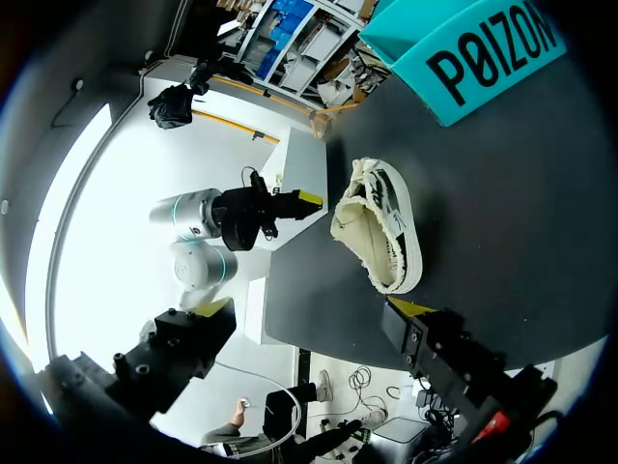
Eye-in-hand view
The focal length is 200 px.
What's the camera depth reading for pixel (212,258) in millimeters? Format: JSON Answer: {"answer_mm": 377}
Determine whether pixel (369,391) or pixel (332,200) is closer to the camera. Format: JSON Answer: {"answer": "pixel (332,200)"}
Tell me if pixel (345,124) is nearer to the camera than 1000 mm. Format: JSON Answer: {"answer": true}
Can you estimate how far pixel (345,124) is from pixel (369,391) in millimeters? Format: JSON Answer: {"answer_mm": 1477}
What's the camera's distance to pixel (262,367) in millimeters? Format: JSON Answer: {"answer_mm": 1397}
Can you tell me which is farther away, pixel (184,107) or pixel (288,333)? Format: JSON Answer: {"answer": "pixel (184,107)"}
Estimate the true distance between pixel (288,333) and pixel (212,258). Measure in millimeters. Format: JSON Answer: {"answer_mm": 341}
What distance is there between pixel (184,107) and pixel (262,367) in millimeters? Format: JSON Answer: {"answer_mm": 2132}
